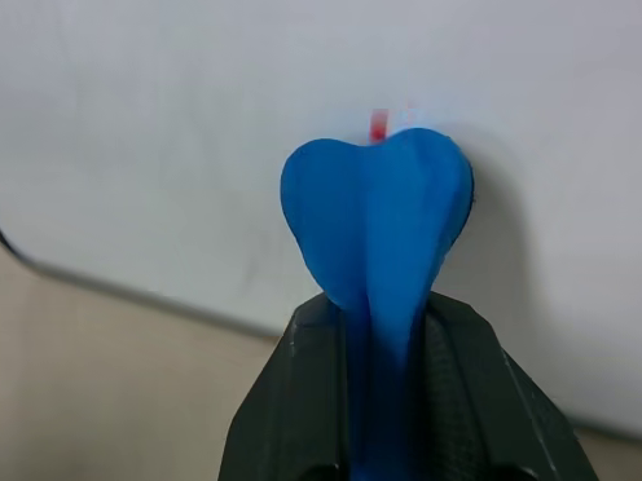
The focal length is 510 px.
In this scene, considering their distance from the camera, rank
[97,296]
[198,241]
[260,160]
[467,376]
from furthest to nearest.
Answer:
[97,296], [198,241], [260,160], [467,376]

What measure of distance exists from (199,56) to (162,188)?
38 mm

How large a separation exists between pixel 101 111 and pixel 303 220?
58 mm

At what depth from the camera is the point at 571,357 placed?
0.384 ft

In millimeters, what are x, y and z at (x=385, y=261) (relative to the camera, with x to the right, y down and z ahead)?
(11, 4, 87)

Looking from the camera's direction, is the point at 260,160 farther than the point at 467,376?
Yes

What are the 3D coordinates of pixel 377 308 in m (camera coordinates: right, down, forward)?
(0.009, 0.011, 0.086)

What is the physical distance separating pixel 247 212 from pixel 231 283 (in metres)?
0.030

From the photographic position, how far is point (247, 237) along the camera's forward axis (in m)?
0.126

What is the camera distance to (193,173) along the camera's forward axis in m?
0.118

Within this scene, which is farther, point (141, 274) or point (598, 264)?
point (141, 274)

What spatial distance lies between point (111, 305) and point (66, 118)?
7.3 centimetres

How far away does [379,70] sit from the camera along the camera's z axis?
0.291 ft

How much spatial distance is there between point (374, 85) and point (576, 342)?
7.3 cm

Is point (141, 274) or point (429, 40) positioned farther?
point (141, 274)

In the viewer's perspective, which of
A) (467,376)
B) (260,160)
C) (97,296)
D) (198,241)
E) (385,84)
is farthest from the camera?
(97,296)

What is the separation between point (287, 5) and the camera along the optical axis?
0.282 feet

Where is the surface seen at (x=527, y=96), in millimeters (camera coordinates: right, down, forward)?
(33, -23, 83)

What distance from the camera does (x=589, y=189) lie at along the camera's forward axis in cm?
8.9

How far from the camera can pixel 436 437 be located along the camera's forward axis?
74 mm

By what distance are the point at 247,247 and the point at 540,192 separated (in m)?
0.069

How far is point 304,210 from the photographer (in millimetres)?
91

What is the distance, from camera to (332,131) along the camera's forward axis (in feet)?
0.323
